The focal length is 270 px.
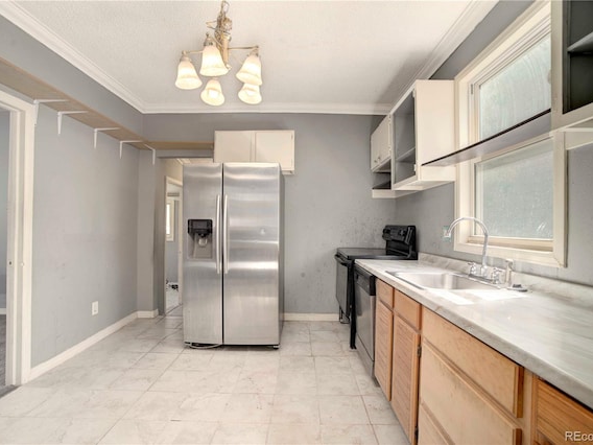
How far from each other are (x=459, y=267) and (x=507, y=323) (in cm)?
116

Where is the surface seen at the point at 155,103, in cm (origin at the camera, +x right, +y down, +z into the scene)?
(-175, -147, 331)

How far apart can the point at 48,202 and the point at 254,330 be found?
2069mm

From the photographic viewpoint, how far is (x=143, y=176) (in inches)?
138

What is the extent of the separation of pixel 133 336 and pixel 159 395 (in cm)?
126

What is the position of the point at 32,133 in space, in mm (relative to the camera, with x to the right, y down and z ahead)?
(-2012, -682, 2048)

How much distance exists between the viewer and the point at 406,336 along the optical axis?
1.40 m

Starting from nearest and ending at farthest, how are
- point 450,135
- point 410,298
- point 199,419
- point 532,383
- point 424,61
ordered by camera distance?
point 532,383 → point 410,298 → point 199,419 → point 450,135 → point 424,61

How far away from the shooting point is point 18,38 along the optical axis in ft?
6.19

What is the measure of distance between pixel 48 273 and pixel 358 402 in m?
2.61

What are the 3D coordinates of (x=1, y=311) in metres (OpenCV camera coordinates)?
(-3.76, 1.14, 3.43)

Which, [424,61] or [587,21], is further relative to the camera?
[424,61]

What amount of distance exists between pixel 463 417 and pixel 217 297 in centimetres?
219

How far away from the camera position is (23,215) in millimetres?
1990

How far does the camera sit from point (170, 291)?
16.6 ft

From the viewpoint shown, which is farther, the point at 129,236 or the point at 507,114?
the point at 129,236

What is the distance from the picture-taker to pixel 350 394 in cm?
190

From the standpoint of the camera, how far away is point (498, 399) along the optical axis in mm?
757

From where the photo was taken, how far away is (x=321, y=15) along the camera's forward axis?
6.08 feet

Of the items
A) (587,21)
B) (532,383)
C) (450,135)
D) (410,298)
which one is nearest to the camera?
(532,383)

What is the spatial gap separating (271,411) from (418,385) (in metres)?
0.96

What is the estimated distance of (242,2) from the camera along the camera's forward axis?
1.76 meters

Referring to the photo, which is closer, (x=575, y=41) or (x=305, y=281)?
(x=575, y=41)
